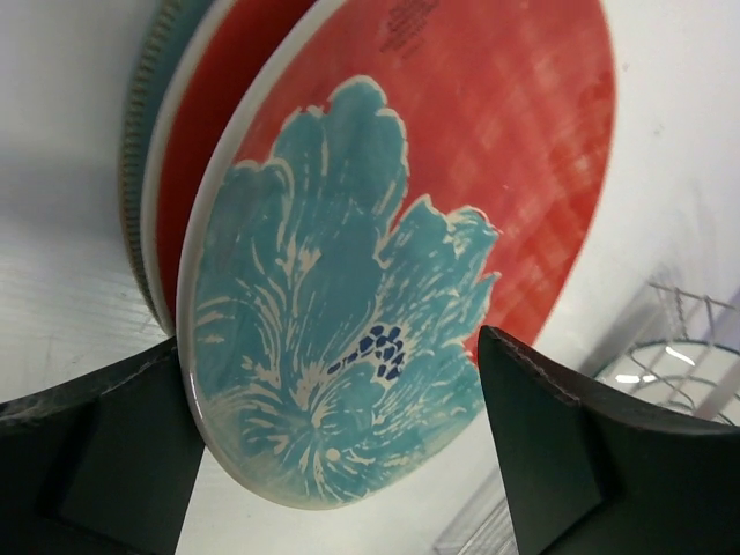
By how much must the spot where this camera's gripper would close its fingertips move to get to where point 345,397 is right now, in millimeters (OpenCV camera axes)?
(-4, 28, 28)

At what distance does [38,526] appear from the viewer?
0.228 ft

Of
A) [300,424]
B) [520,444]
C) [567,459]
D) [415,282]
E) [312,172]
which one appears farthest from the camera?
[415,282]

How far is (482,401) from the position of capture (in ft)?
0.815

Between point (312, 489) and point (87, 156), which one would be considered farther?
point (312, 489)

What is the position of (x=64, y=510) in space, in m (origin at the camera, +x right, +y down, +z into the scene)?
(-0.049, 0.037, 0.072)

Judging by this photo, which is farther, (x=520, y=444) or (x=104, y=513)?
(x=520, y=444)

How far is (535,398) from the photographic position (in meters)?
0.097

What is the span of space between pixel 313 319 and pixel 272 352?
18 millimetres

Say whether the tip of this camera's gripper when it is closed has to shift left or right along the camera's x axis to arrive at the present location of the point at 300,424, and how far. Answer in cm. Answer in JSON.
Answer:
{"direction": "left", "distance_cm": 1.9}

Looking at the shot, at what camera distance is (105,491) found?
8.2cm

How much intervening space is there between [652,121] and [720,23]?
72 millimetres

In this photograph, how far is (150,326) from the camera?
0.560 ft

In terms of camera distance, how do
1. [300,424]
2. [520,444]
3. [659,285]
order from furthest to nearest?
[659,285] > [300,424] > [520,444]

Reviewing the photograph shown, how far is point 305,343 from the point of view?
0.495 ft

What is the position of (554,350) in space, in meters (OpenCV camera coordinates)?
(0.162, 0.061, 0.397)

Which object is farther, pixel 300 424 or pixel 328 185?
pixel 300 424

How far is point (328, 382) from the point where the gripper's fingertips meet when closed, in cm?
2.8

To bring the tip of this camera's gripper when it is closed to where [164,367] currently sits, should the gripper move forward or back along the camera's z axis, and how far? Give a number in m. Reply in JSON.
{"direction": "back", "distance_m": 0.045}

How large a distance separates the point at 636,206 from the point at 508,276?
201 millimetres

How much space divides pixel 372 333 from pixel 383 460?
68 mm

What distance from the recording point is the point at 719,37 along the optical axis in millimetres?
304

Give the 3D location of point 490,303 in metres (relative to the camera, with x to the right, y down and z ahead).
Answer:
(0.059, 0.011, 0.223)

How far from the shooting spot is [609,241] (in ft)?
1.170

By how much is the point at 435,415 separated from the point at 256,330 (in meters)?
0.124

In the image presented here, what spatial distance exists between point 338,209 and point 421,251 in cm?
4.7

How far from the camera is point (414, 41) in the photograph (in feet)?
0.448
